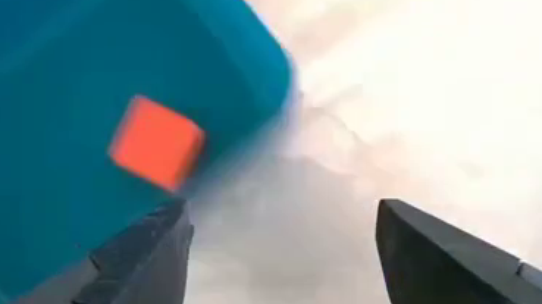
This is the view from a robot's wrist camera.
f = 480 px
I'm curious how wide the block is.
38 mm
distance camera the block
210 mm
